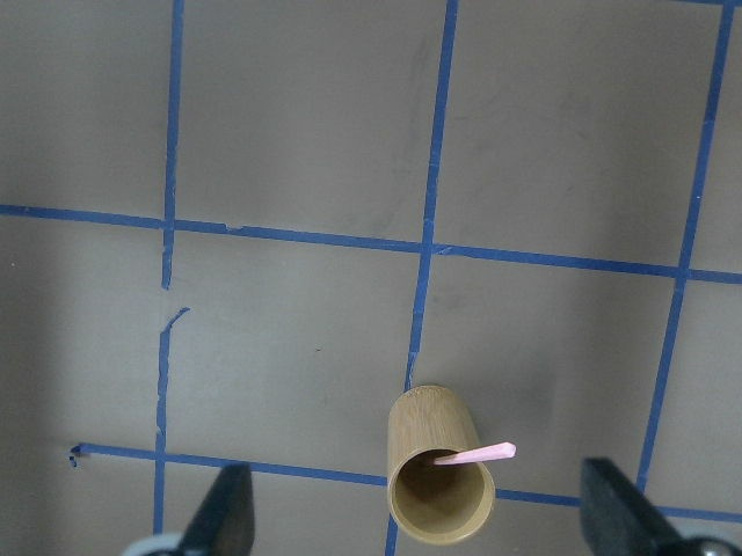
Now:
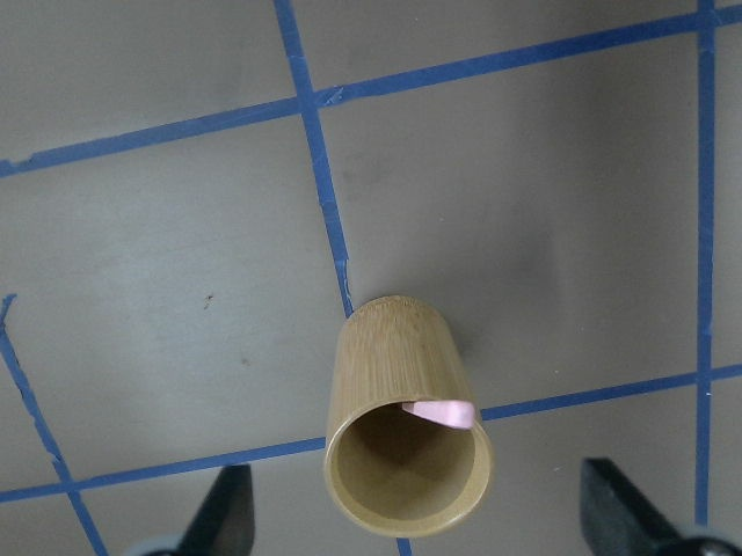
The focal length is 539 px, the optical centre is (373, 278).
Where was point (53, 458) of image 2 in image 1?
[159, 431]
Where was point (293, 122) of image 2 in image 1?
[414, 257]
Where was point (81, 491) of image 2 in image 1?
[166, 463]
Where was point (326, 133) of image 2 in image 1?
[431, 270]
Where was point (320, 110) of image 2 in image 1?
[433, 255]
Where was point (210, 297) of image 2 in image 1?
[318, 350]
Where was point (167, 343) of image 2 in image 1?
[276, 372]
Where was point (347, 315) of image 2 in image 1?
[405, 390]
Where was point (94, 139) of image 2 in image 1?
[286, 229]
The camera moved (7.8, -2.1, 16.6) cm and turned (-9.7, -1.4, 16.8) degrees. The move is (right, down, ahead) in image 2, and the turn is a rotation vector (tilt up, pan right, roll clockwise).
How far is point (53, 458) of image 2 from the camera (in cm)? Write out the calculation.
In image 1: (159, 431)
Lens distortion: small
Corrected for the turn = (159, 431) rotated by (9.7, 1.4, -16.8) degrees = (220, 386)
Shift in x = 220 − 53 = 167 px
Pixels from centre = 220 − 373 = -153 px
Depth = (focal length × move right − pixels from centre × move ahead) ÷ shift = (539 × 7.8 − (-153) × 16.6) ÷ 167 = (4204.2 − (-2539.8)) ÷ 167 = 6744 ÷ 167 = 40.4 cm
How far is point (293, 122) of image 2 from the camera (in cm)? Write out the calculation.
In image 1: (414, 257)
Lens distortion: small
Corrected for the turn = (414, 257) rotated by (9.7, 1.4, -16.8) degrees = (407, 152)
Shift in x = 407 − 293 = 114 px
Pixels from centre = 407 − 373 = 34 px
Depth = (focal length × move right − pixels from centre × move ahead) ÷ shift = (539 × 7.8 − 34 × 16.6) ÷ 114 = (4204.2 − 564.4) ÷ 114 = 3639.8 ÷ 114 = 31.9 cm
